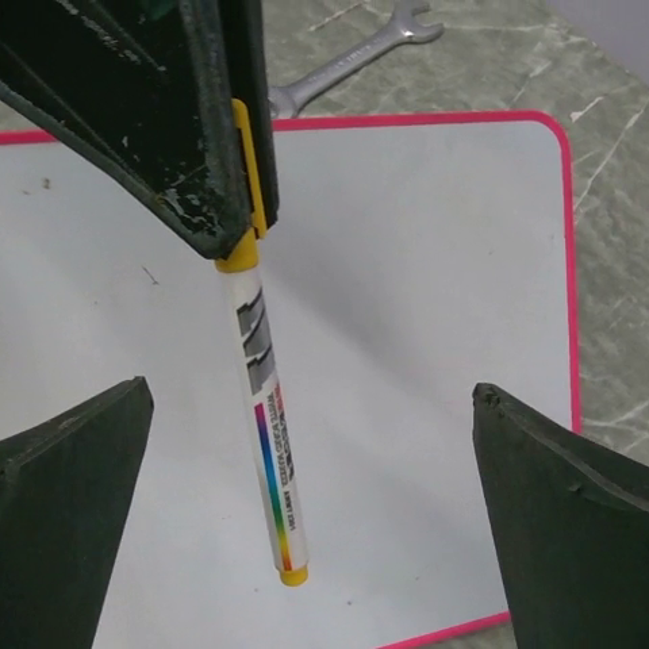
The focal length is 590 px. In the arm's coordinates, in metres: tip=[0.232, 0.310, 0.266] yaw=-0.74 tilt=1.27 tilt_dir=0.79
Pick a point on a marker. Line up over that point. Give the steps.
Marker: at (237, 267)
Going straight down, the gripper lands at: (279, 500)
Gap right in the picture ~ -0.019 m
Gap up in the picture ~ 0.026 m
Picture right, in the arm's axes = (cos(yaw), sin(yaw)) = (cos(-0.74), sin(-0.74)) = (0.738, -0.674)
Picture up, in the arm's axes = (-sin(yaw), cos(yaw)) = (0.674, 0.738)
Move = gap right * picture right + gap up * picture up = -0.019 * (0.738, -0.674) + 0.026 * (0.674, 0.738) = (0.004, 0.032) m
Goal = tip + move = (0.232, 0.310) + (0.004, 0.032) = (0.236, 0.342) m
Length of the move = sqrt(0.004**2 + 0.032**2) = 0.032 m
Lined up before moving (within 0.02 m)? 0.032 >= 0.02, so no
